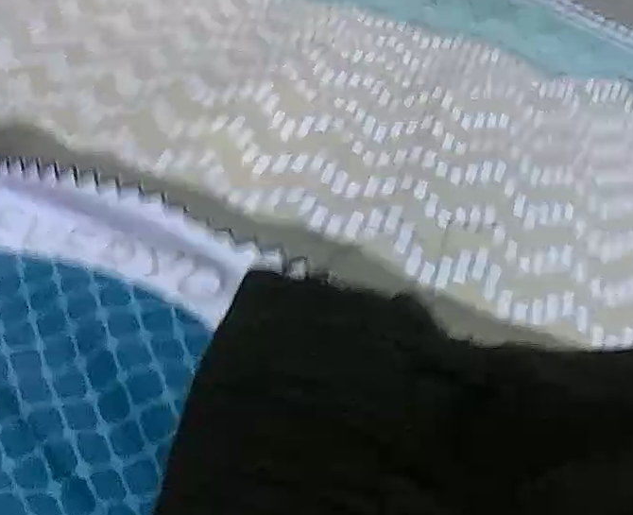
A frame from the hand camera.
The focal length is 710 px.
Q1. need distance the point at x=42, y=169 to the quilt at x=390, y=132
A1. 6.5 in.

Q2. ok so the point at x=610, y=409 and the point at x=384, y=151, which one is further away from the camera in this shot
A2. The point at x=384, y=151.

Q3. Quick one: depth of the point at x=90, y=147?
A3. 11.2 in.

